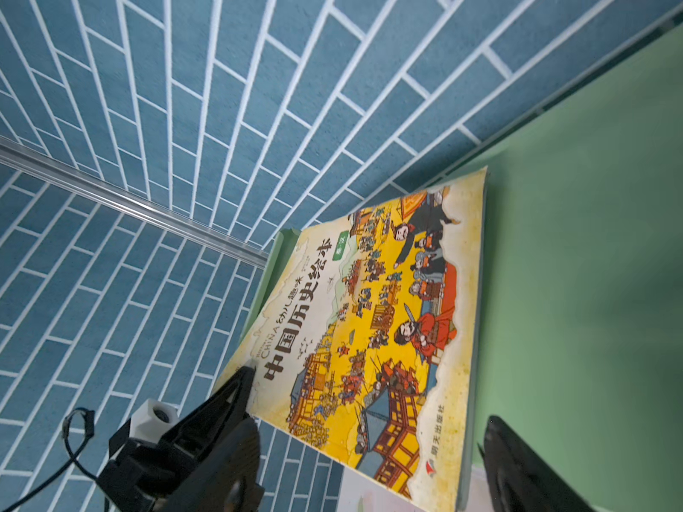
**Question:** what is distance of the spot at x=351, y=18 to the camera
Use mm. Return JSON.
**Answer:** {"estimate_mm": 265}

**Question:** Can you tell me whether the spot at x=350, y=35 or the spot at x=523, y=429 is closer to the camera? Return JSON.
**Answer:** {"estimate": "spot at x=523, y=429"}

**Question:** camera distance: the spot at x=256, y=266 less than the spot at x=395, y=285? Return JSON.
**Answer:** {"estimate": false}

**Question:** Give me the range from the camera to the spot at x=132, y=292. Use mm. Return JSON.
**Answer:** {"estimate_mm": 628}

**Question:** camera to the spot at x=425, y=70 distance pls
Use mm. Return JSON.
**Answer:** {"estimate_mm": 283}

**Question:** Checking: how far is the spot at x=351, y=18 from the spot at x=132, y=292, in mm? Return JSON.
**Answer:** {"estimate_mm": 629}

